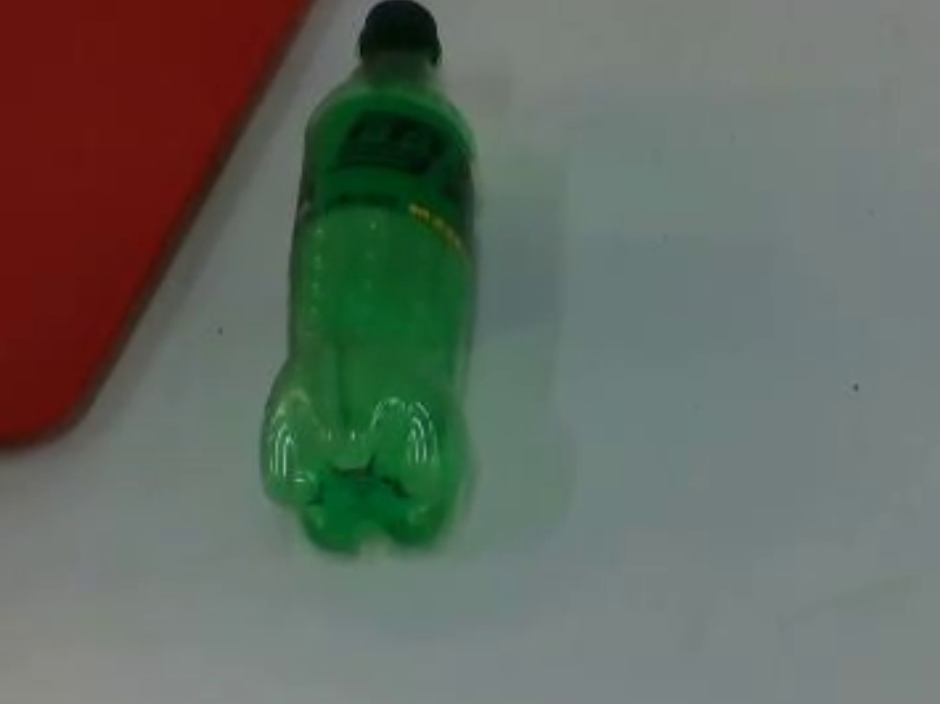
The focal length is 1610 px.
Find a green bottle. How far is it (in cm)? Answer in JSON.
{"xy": [366, 445], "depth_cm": 45.9}
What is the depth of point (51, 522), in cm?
51.2
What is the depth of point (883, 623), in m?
0.47
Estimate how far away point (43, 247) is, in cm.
59.3
